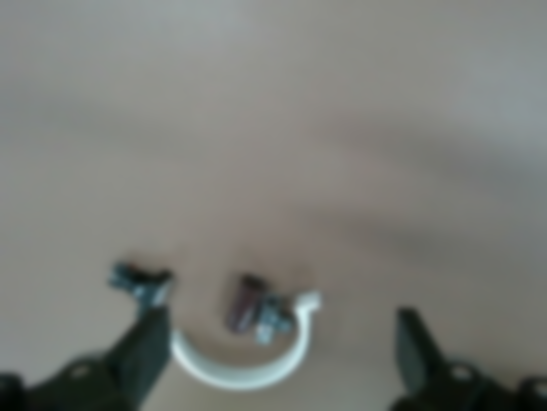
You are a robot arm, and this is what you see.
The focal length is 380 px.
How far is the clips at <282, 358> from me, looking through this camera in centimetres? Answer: The depth of the clips at <282, 358> is 46.2 centimeters.
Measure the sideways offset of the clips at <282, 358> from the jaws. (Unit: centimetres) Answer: The arm's lateral step to align the jaws with the clips at <282, 358> is 2.0 centimeters left.
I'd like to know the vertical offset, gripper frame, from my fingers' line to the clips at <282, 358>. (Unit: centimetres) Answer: In the wrist camera image, the vertical offset of the clips at <282, 358> from the gripper's pointing line is 17.4 centimeters down.
